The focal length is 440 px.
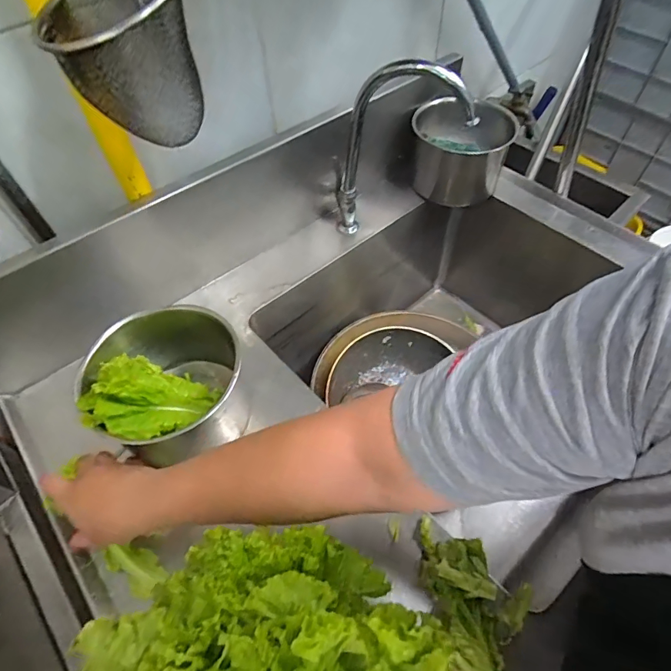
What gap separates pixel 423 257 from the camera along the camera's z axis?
1.006 m

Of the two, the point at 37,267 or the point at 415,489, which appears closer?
the point at 415,489

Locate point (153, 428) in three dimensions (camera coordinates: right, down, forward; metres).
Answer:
(-0.196, 0.101, 0.470)

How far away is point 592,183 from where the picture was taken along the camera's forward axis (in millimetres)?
1166

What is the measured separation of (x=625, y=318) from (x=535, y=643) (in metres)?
0.364

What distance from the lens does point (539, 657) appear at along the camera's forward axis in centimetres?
40.7

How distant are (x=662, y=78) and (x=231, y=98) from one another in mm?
1238

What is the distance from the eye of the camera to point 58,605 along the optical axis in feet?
1.632

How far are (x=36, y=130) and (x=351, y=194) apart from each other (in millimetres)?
419

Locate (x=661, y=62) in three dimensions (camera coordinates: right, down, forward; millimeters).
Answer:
(880, -736, 1178)

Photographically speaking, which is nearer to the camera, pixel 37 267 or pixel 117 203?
pixel 37 267

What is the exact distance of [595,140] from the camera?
1.420 m

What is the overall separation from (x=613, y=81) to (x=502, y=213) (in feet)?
2.941

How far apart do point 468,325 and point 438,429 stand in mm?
774

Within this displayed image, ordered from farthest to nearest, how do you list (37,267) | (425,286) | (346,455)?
1. (425,286)
2. (37,267)
3. (346,455)

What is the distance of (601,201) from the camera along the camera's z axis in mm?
1192

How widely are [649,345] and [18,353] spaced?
25.82 inches

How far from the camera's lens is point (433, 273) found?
3.420ft

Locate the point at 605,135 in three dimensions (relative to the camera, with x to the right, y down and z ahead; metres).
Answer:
(0.873, -0.644, 1.408)

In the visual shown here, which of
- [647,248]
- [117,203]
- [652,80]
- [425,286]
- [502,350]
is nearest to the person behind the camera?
[502,350]

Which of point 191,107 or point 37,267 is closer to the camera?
point 191,107

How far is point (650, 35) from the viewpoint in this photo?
1.187m

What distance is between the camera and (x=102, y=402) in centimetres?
44.0
